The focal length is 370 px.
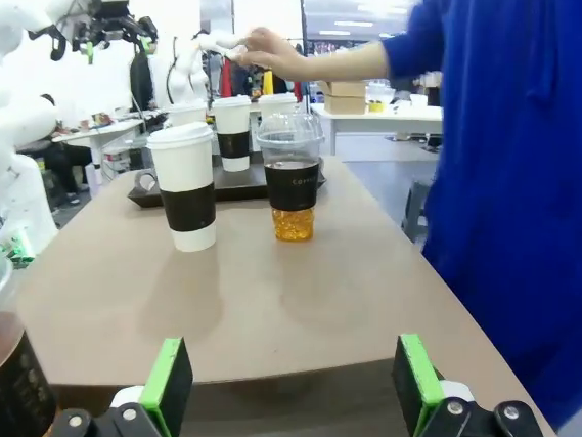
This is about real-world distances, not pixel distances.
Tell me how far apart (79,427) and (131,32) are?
2.077 ft

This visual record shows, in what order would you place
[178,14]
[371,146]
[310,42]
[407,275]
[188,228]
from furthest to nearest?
1. [310,42]
2. [371,146]
3. [178,14]
4. [188,228]
5. [407,275]

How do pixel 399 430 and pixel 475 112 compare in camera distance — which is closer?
pixel 399 430

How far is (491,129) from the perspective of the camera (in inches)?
14.54

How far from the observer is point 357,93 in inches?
71.15

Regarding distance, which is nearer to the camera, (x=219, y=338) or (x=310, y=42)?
(x=219, y=338)

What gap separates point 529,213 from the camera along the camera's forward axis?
33.9cm

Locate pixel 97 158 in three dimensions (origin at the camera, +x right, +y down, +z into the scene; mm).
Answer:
(-1339, -433, 2319)

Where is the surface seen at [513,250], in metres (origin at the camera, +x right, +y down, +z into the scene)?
(0.251, 0.033, 0.365)

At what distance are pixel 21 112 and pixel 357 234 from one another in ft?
2.635

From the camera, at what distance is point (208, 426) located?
0.240 metres

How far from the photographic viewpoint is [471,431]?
8.2cm

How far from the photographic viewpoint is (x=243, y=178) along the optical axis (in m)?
0.800

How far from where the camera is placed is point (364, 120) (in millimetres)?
1840

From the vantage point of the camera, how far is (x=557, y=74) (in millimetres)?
271

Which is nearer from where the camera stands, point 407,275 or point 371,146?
point 407,275

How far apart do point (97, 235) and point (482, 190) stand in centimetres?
58.4

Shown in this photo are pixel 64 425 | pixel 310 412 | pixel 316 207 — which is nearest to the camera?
pixel 64 425

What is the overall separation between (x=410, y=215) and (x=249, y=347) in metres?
2.161

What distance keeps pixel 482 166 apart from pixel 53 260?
0.617m

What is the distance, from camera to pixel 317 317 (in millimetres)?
367

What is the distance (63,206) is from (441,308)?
3.848 m

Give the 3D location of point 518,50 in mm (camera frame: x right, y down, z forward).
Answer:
(234, -178, 307)
